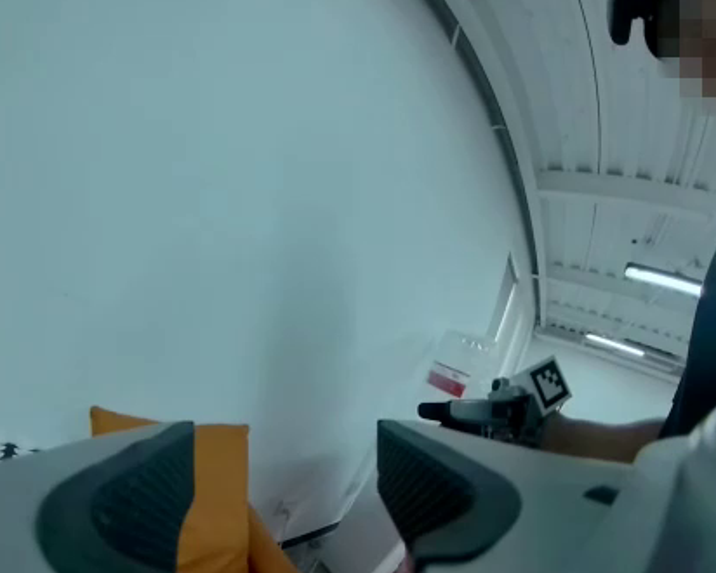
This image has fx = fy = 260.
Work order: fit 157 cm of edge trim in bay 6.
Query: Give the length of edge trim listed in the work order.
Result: The work order lists 157 cm of edge trim.
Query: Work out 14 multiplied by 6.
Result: 84
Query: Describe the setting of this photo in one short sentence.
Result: It is an indoor space with a plain pale wall and a white beamed ceiling.
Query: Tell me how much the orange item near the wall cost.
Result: I can't tell from the photo what the orange item cost.
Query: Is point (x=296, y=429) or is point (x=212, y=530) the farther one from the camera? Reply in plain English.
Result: When point (x=296, y=429) and point (x=212, y=530) are compared by camera distance, the farther is point (x=296, y=429).
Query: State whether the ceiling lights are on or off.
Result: switched on
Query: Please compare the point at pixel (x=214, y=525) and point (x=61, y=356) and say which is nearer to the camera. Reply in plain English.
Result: Out of the point at pixel (x=214, y=525) and point (x=61, y=356), closest to the camera is point (x=61, y=356).
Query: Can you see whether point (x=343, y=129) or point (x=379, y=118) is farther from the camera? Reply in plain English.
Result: Given point (x=343, y=129) and point (x=379, y=118), the farther one from the lens is point (x=379, y=118).
